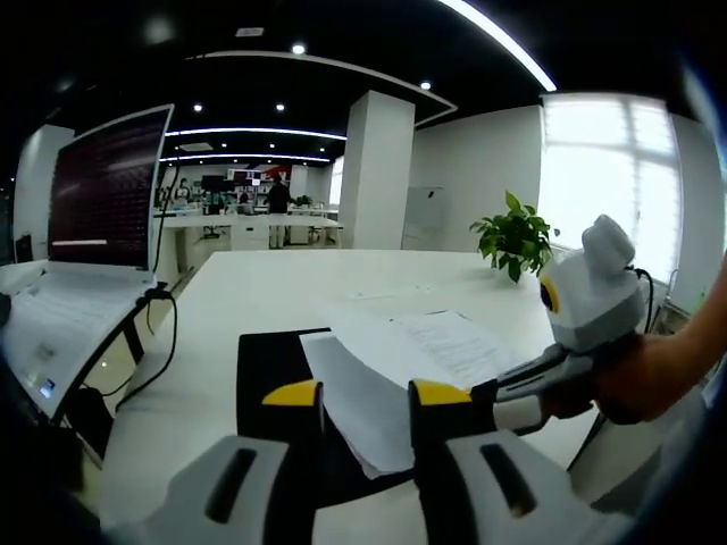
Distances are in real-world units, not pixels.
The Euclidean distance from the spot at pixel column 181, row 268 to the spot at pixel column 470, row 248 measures 383 centimetres.
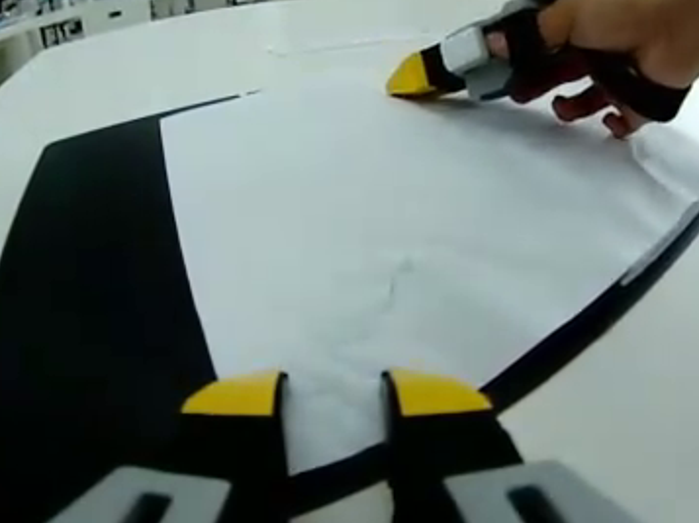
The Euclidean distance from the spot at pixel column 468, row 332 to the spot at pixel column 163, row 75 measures 43 centimetres.
